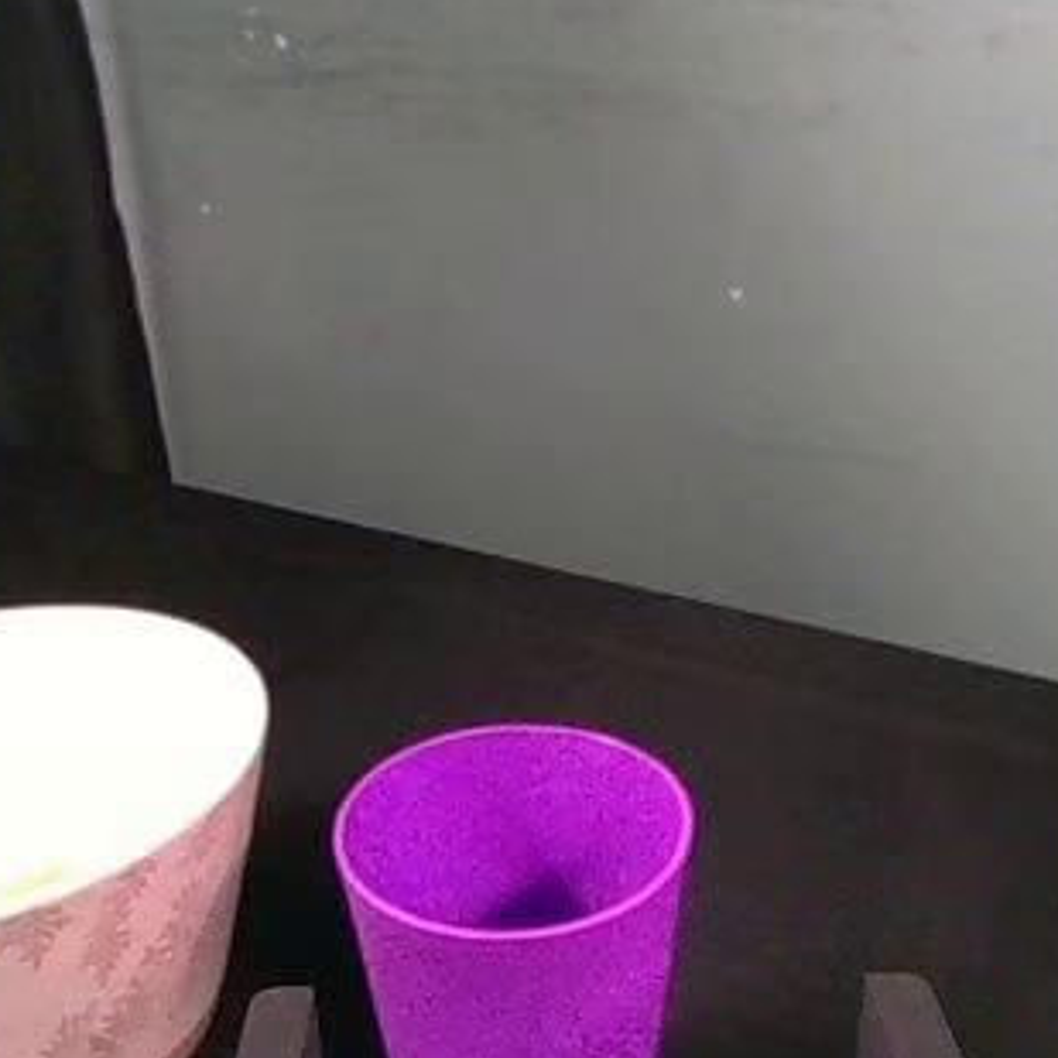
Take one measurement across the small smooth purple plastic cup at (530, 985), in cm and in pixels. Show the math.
Physical span: about 5.3 cm
Opposite edges: (365, 959), (663, 1006)
Span in the image = sqrt((663 - 365)^2 + (1006 - 959)^2) = 302 px
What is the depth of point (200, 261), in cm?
97.4
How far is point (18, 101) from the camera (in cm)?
90.5
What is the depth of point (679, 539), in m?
0.840
